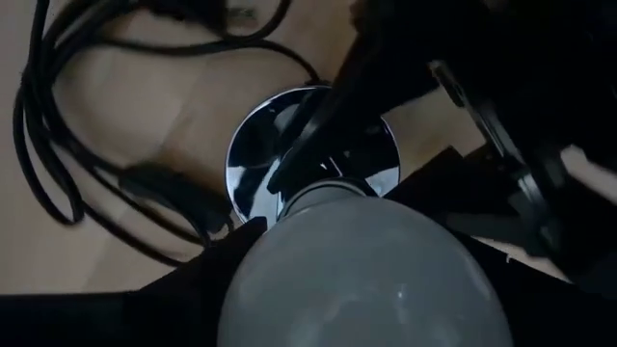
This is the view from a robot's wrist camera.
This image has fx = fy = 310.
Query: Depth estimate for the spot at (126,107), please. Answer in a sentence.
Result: The camera is separated from the spot at (126,107) by 16.8 cm.
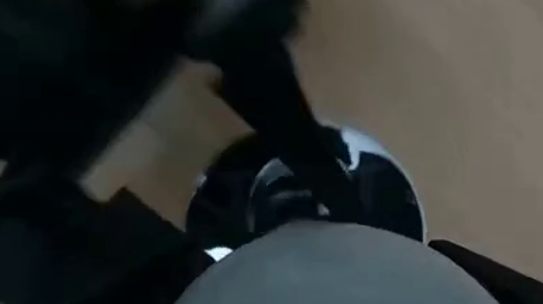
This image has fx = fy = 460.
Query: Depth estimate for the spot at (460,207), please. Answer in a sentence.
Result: The camera is separated from the spot at (460,207) by 20.0 cm.
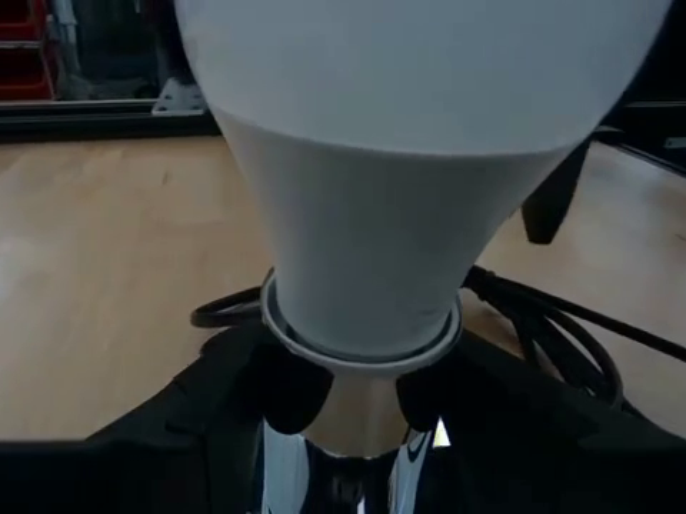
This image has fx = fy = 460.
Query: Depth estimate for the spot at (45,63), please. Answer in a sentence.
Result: The camera is separated from the spot at (45,63) by 181.9 cm.
